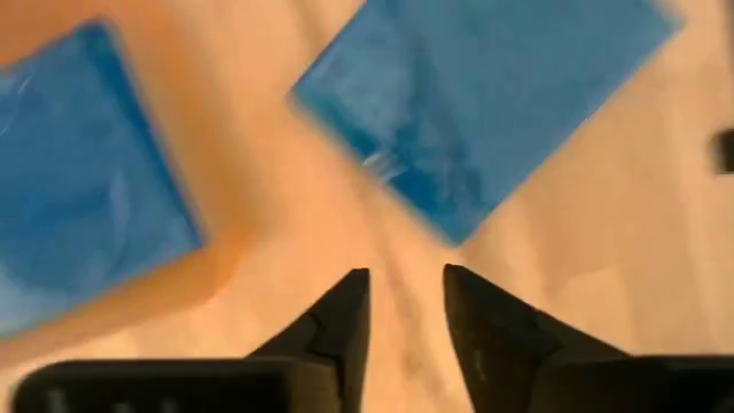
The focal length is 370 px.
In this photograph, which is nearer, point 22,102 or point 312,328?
point 312,328

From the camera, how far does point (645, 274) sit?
0.753ft

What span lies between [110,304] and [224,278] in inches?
3.29

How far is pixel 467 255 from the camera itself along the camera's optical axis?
0.23m

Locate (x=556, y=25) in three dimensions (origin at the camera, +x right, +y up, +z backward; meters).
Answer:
(0.099, 0.098, -0.196)

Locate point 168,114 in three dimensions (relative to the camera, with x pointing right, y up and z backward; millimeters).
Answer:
(-123, 59, -224)

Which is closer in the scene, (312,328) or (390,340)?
(312,328)

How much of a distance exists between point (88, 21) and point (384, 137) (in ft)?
0.61

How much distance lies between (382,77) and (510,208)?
109 mm

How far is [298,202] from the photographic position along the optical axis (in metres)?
0.23

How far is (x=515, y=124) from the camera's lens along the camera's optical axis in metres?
0.20

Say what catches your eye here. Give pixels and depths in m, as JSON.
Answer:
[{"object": "loose blue case", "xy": [493, 103], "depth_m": 0.204}]

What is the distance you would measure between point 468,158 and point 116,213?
20.6 cm

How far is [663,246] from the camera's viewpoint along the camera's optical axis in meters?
0.23

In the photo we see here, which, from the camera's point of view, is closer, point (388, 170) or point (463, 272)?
point (463, 272)

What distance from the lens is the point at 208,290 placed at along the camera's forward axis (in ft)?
0.81

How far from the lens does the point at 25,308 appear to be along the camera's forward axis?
0.23 m

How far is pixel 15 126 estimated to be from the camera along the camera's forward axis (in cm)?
20.9
